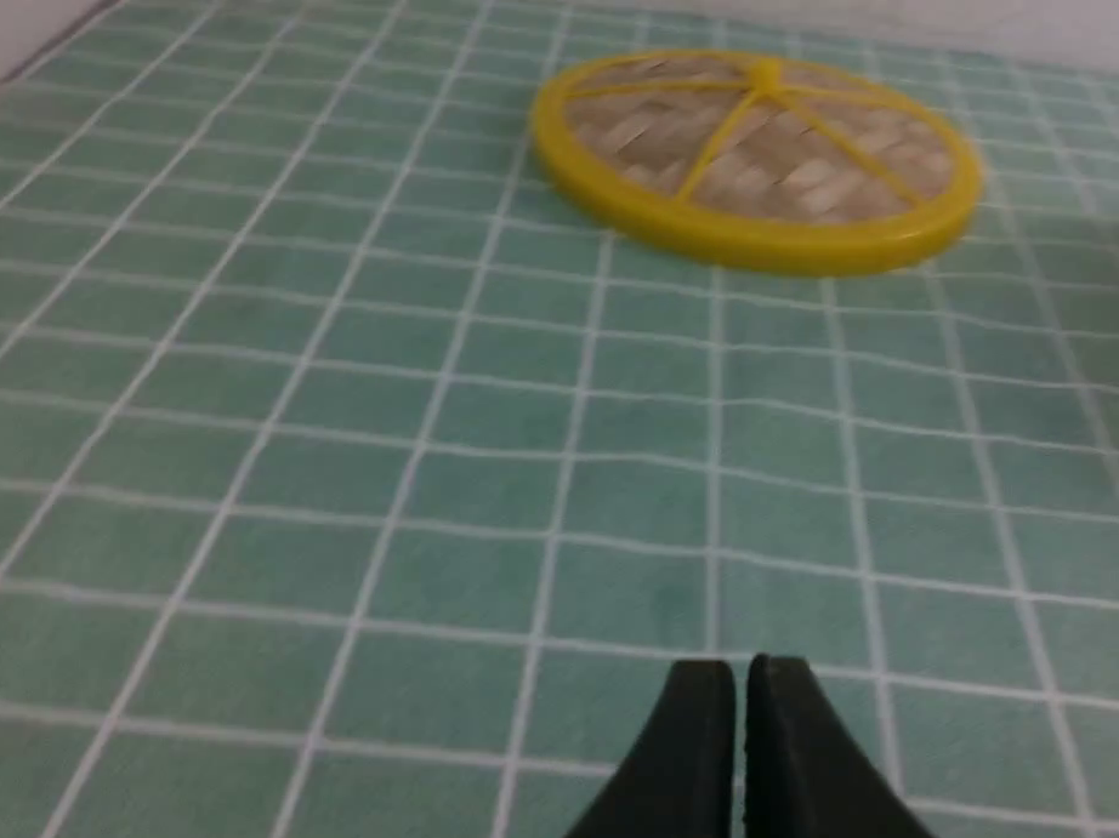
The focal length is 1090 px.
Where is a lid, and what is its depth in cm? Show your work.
Position in the image: (749, 159)
Edge pixels: (537, 130), (976, 193)
Size in the image = √((976 − 537)² + (193 − 130)²) = 443 px
Real size ≈ 20.9 cm
Depth = focal length × real size ÷ size in the image = 1090 × 20.9 ÷ 443 = 51.4 cm
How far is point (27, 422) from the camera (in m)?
0.344
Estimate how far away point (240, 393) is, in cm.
36.8
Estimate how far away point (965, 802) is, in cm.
27.9
